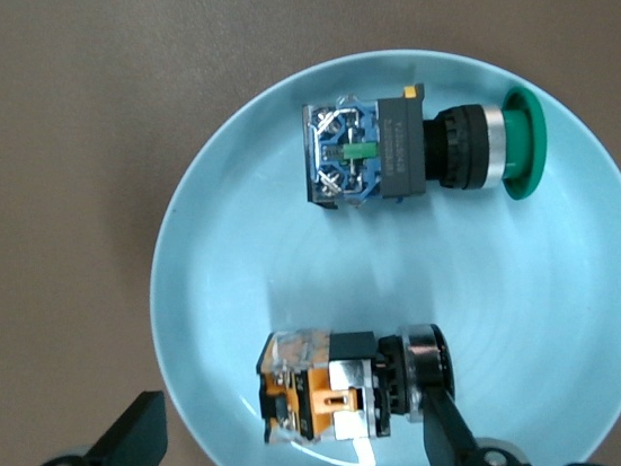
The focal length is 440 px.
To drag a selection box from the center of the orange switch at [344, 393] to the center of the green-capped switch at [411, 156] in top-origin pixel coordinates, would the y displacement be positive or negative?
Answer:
Negative
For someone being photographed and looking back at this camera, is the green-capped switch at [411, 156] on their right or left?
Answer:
Left
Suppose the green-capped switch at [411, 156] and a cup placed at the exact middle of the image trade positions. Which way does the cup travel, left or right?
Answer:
Right
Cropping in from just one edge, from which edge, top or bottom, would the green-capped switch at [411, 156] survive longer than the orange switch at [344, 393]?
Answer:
Bottom
